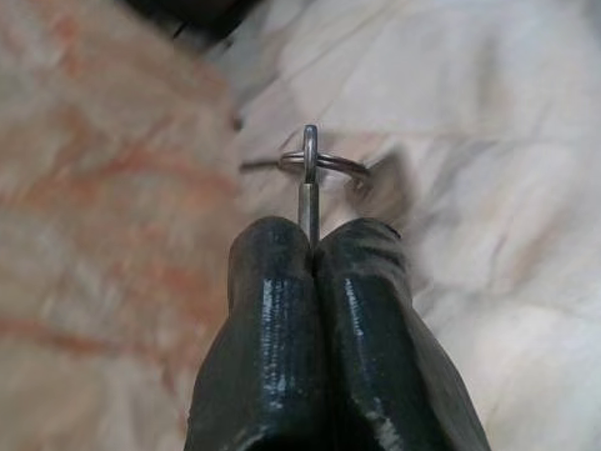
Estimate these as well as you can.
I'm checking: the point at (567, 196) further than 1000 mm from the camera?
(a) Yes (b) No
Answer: b
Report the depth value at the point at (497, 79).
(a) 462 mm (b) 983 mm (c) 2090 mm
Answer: b
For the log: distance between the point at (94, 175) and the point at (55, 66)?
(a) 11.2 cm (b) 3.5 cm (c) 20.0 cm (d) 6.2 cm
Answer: c
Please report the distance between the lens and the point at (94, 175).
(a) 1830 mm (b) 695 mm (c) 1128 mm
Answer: b
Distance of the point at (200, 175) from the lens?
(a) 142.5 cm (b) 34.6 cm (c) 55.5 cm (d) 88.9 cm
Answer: d
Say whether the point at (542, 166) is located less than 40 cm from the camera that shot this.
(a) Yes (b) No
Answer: b
